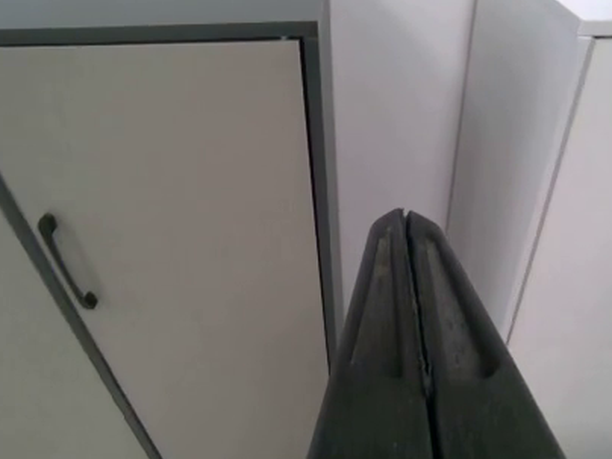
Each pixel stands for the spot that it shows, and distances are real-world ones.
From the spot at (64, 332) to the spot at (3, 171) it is 0.179m.
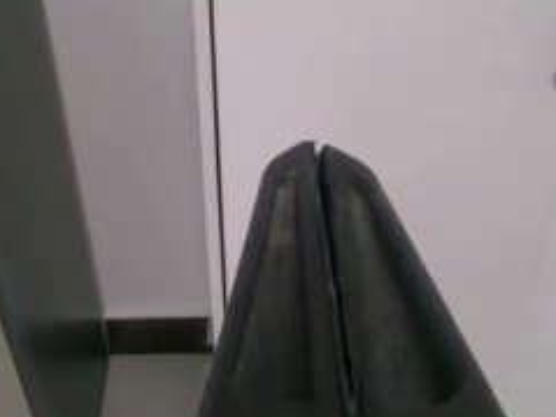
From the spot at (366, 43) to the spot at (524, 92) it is 0.110m.
